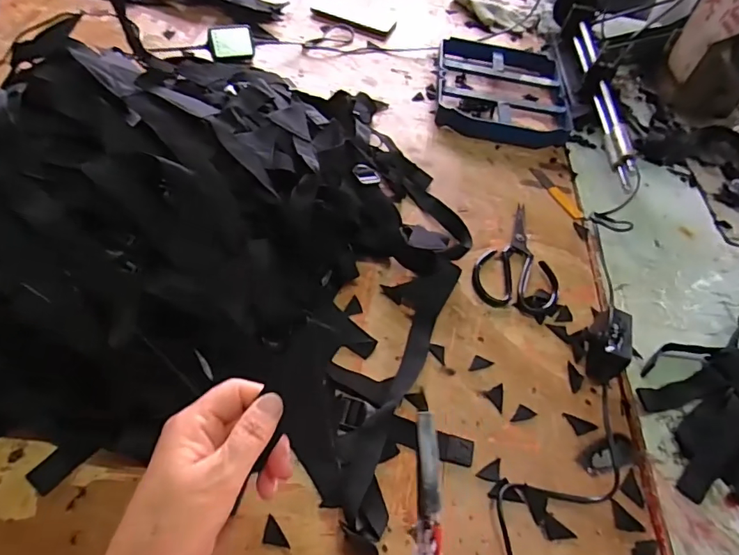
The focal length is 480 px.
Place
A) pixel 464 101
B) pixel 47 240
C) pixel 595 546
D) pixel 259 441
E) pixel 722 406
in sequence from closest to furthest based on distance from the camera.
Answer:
pixel 259 441 < pixel 47 240 < pixel 595 546 < pixel 722 406 < pixel 464 101

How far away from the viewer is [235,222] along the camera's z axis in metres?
0.467

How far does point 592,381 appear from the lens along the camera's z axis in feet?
1.740

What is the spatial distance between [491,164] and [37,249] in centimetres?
58.2

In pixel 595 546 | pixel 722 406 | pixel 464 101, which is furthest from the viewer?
pixel 464 101

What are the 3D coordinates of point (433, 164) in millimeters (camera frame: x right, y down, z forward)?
(94, -166, 715)

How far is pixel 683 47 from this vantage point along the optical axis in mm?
869

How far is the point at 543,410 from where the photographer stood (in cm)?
50.9

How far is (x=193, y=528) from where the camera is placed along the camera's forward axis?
0.247 m

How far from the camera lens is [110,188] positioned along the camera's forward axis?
41.2 centimetres

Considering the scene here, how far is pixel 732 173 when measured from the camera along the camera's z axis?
77.1 cm

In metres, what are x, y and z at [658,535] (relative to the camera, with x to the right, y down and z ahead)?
(0.265, 0.236, 0.444)

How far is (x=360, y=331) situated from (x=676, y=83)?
770mm

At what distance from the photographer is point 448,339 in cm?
54.6

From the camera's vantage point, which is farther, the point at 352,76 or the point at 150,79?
the point at 352,76

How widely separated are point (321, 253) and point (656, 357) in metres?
0.381

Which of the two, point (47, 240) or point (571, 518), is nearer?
point (47, 240)

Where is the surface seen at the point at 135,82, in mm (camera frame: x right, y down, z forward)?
(-217, -181, 450)

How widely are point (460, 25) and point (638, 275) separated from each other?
632 mm

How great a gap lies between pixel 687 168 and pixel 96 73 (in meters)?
0.823

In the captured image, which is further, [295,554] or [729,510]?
[729,510]

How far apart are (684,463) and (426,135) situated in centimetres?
53.8

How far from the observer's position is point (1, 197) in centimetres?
39.3
